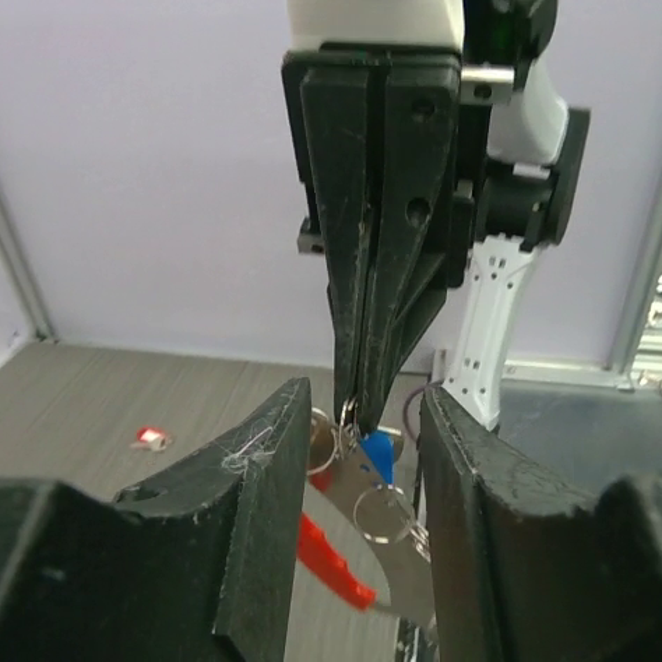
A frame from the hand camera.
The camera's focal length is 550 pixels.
**How far off are the gripper fingertips from the blue-headed key at (379, 453)?
A: 56 millimetres
B: 84 millimetres**
A: 56 millimetres

